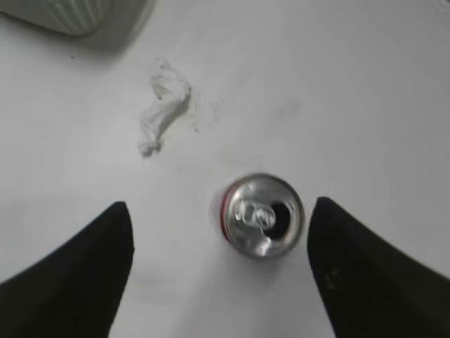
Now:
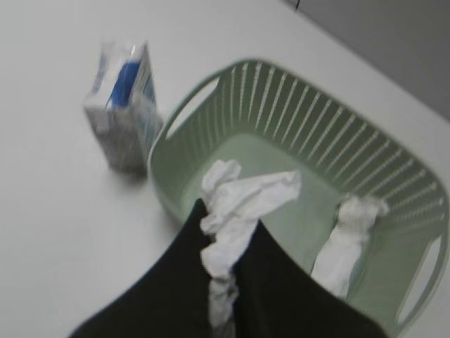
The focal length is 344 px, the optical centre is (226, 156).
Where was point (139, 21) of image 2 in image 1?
out of view
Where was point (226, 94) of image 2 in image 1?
out of view
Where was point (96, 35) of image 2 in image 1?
out of view
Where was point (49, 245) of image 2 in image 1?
out of view
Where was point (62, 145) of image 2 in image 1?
out of view
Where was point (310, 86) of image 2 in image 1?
out of view
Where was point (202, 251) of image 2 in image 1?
on the gripper
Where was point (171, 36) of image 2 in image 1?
out of view
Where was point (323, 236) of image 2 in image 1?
out of view
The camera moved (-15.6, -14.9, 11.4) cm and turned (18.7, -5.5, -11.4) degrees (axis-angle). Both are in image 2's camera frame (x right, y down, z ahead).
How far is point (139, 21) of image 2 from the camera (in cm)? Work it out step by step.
Match in image 1: out of view, so can't triangulate
Estimated depth ≈ 42.4 cm
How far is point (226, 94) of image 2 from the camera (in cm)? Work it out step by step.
Match in image 1: out of view, so can't triangulate
Estimated depth ≈ 30.9 cm
